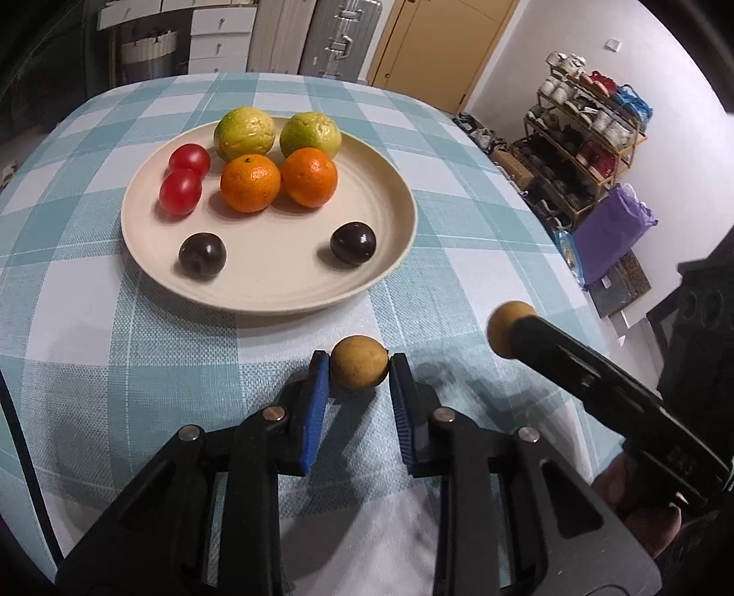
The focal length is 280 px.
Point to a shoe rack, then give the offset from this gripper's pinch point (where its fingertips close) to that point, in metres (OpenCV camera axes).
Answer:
(583, 151), offset (1.161, -0.740, 0.858)

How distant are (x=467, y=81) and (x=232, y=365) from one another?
8.669ft

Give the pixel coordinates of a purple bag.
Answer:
(610, 229)

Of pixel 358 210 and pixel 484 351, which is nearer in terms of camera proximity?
pixel 484 351

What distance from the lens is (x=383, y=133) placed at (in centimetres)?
31.1

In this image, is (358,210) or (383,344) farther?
(358,210)

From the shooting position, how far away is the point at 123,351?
0.339 feet

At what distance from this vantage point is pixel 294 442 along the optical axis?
69mm

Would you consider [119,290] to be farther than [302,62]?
No

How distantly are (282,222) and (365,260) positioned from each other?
6.1 cm

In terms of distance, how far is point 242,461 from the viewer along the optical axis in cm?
5.6

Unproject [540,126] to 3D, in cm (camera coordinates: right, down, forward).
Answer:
(103.1, -91.5, 117.4)

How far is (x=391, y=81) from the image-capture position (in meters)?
1.77

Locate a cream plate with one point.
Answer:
(385, 256)

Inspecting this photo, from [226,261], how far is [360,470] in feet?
0.43

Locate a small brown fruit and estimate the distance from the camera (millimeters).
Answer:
(360, 361), 114 millimeters

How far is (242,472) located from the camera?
0.05m

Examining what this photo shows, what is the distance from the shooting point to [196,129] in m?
0.17

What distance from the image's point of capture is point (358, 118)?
0.32m

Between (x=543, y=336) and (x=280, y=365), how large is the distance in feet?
0.38

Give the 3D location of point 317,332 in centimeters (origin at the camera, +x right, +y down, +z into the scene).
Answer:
(-2.2, 2.3, 14.4)
